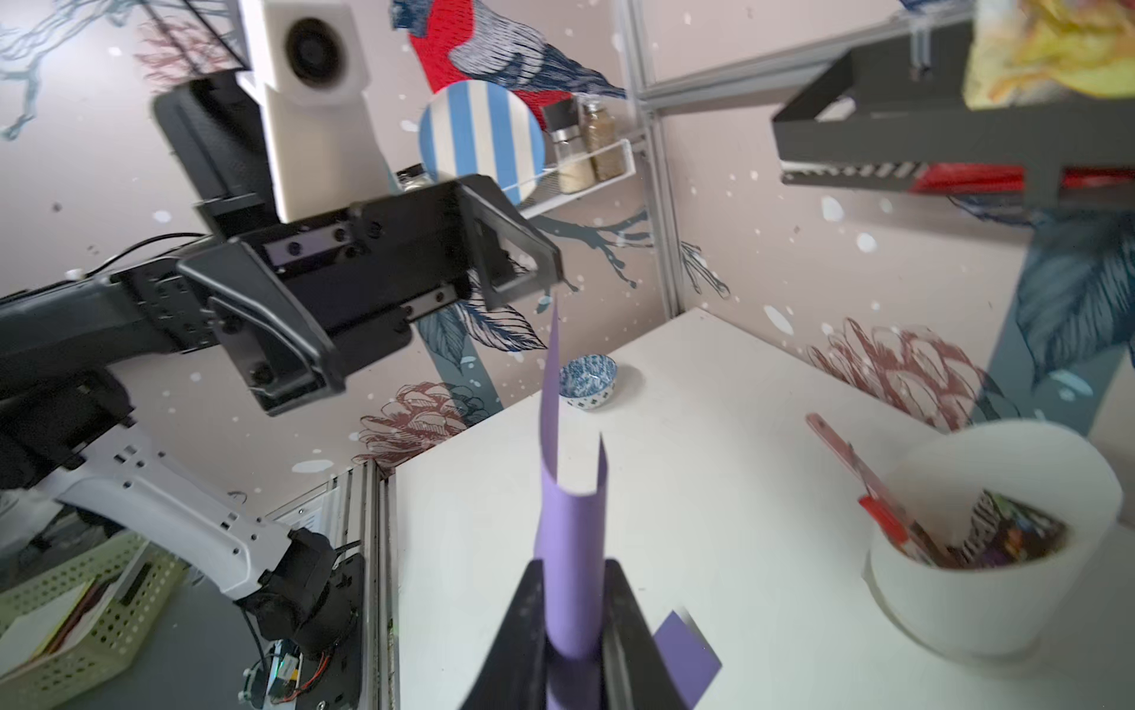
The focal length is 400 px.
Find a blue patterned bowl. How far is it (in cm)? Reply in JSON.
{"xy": [589, 373], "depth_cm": 77.1}
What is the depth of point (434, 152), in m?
0.634
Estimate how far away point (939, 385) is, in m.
0.508
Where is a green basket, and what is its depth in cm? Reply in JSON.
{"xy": [120, 622], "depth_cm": 57.4}
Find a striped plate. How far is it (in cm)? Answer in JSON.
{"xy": [479, 136], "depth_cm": 65.0}
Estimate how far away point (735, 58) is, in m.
0.566
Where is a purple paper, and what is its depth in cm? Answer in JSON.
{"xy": [573, 516], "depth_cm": 6.5}
